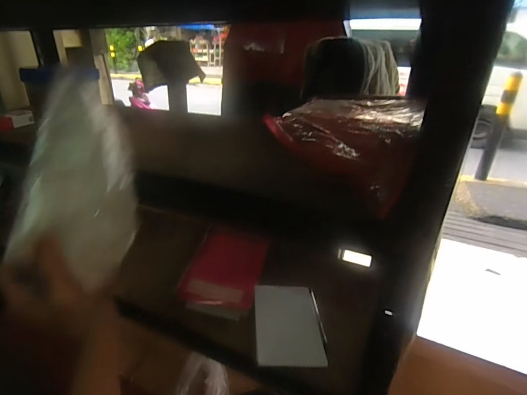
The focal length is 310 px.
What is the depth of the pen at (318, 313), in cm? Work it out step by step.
Edge pixels: (311, 289), (326, 344)
True size across the view ~ 10.1 cm
Size in pixels = sqrt((326 - 311)**2 + (344 - 289)**2) = 57 px
Depth = focal length * true size / size in pixels = 310 * 10.1 / 57 = 54.9 cm
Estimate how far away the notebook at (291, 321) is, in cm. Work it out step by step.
Edge pixels: (290, 286), (290, 367)
True size across the view ~ 13.7 cm
Size in pixels = 367 - 286 = 81 px
Depth = focal length * true size / size in pixels = 310 * 13.7 / 81 = 52.4 cm
